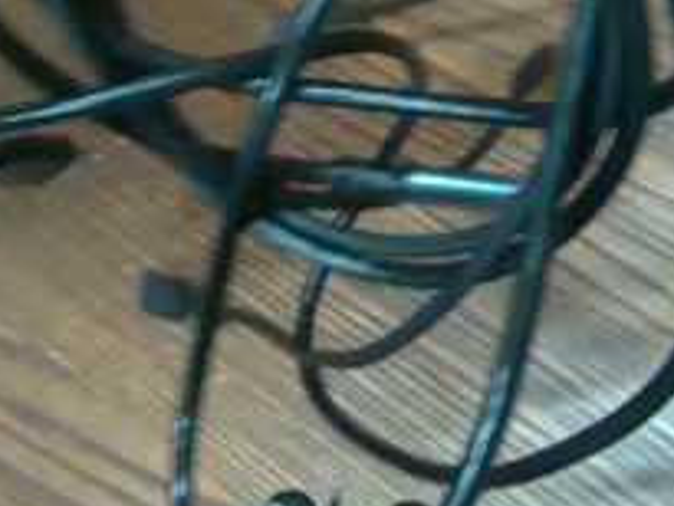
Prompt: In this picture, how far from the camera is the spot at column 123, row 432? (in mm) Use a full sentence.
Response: The camera sees the spot at column 123, row 432 at a depth of 374 mm.

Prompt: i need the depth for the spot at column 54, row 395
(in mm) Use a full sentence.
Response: The z-distance from the camera to the spot at column 54, row 395 is 388 mm.

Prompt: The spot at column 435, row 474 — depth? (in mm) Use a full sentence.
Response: From the viewpoint of this photo, the spot at column 435, row 474 is 327 mm away.

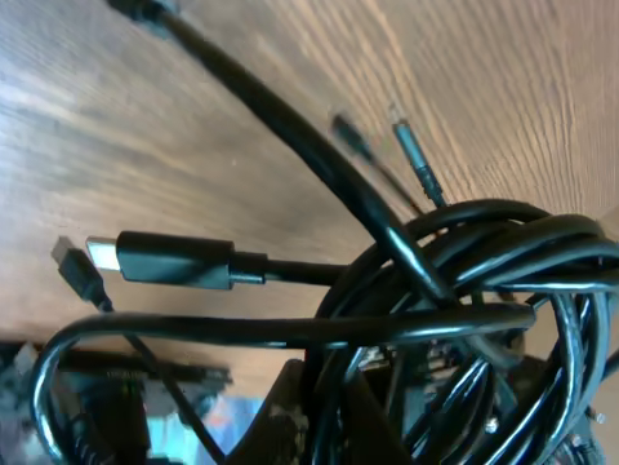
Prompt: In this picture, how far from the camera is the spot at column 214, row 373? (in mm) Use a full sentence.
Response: The camera sees the spot at column 214, row 373 at a depth of 502 mm.

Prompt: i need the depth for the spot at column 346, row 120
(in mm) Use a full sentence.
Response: The z-distance from the camera to the spot at column 346, row 120 is 320 mm.

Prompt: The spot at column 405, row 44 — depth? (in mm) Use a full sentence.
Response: From the viewpoint of this photo, the spot at column 405, row 44 is 292 mm away.

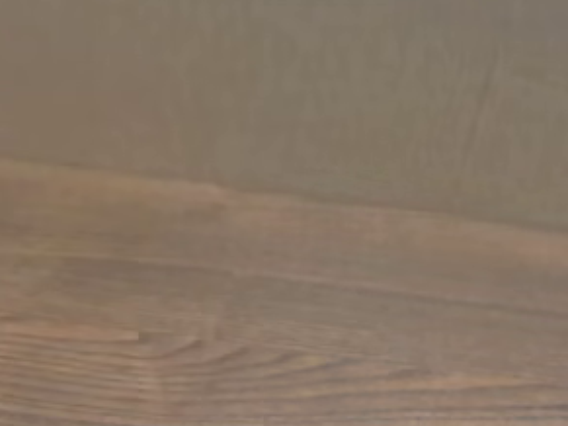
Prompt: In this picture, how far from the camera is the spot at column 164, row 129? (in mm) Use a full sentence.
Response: The camera sees the spot at column 164, row 129 at a depth of 612 mm.

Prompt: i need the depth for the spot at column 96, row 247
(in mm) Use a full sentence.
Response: The z-distance from the camera to the spot at column 96, row 247 is 490 mm.

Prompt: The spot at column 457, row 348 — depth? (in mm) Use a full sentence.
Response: From the viewpoint of this photo, the spot at column 457, row 348 is 426 mm away.

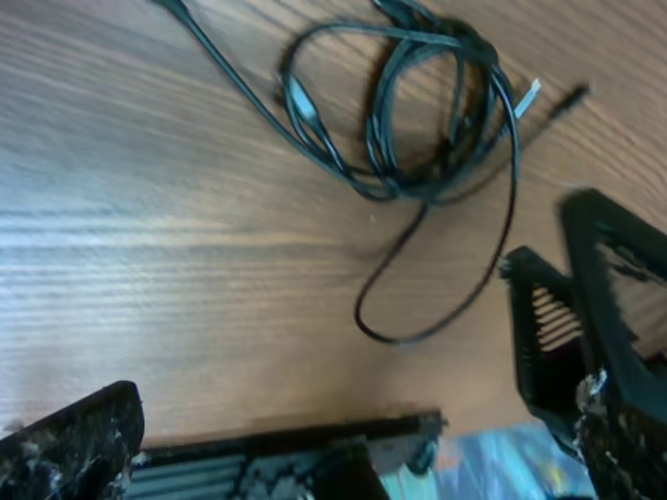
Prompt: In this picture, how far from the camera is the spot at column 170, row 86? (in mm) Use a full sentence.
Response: The camera sees the spot at column 170, row 86 at a depth of 232 mm.

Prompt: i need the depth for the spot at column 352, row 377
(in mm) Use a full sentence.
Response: The z-distance from the camera to the spot at column 352, row 377 is 425 mm.

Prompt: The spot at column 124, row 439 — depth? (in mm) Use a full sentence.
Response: From the viewpoint of this photo, the spot at column 124, row 439 is 92 mm away.

